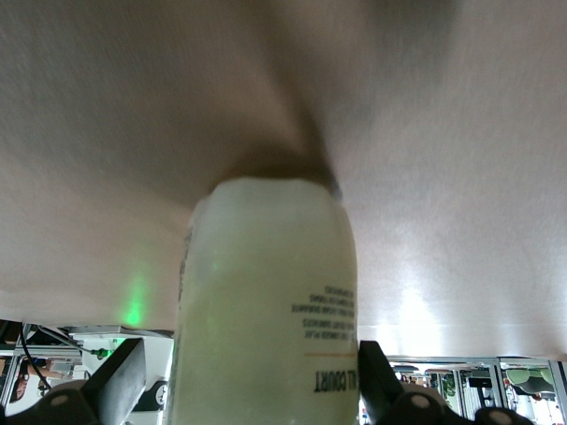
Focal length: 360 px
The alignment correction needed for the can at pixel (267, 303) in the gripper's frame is 0.8 centimetres right and 4.0 centimetres up.
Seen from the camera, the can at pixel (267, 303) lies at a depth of 11.7 centimetres.
